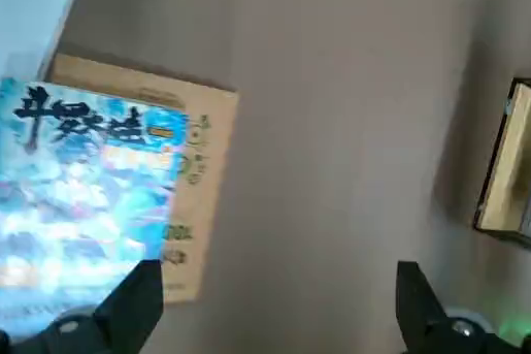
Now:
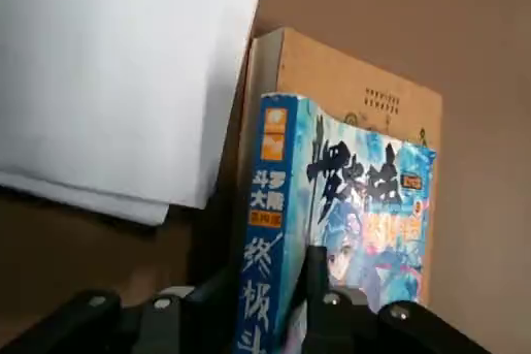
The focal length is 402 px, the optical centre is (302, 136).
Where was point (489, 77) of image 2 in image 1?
[336, 77]
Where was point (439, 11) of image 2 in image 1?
[263, 27]
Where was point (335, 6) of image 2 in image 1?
[133, 31]
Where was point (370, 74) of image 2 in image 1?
[143, 78]
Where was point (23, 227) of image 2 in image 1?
out of view
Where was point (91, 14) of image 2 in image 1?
out of view
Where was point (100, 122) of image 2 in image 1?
out of view
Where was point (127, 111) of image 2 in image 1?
out of view
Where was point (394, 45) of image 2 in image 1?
[199, 55]
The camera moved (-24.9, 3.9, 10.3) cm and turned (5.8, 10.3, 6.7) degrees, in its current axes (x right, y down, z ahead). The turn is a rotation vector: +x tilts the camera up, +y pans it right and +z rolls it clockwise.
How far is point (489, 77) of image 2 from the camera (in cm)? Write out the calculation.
In image 1: (336, 77)
Lens distortion: small
Without the rotation = (336, 77) rotated by (-5.8, -10.3, -6.7) degrees = (259, 119)
Disparity in x = 259 - 489 = -230 px
Pixels from centre = 259 - 302 = -43 px
Depth = (focal length * move right - pixels from centre * move ahead) / disparity = (402 * (-24.9) - (-43) * 10.3) / (-230) = (-10009.8 - (-442.9)) / (-230) = -9566.9 / (-230) = 41.6 cm
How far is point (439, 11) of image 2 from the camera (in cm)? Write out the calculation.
In image 1: (263, 27)
Lens distortion: small
Without the rotation = (263, 27) rotated by (-5.8, -10.3, -6.7) degrees = (179, 76)
Disparity in x = 179 - 439 = -260 px
Pixels from centre = 179 - 302 = -123 px
Depth = (focal length * move right - pixels from centre * move ahead) / disparity = (402 * (-24.9) - (-123) * 10.3) / (-260) = (-10009.8 - (-1266.9)) / (-260) = -8742.9 / (-260) = 33.6 cm
